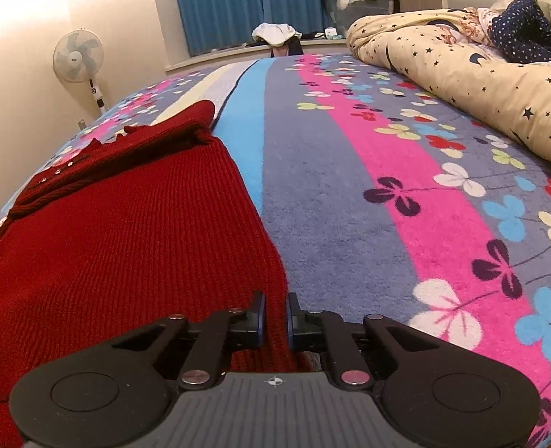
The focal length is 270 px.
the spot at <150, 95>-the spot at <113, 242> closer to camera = The spot at <113, 242>
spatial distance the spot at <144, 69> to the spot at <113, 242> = 218.7 centimetres
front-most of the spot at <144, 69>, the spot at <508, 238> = The spot at <508, 238>
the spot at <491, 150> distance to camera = 33.8 centimetres
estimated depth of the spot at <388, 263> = 20.1 centimetres
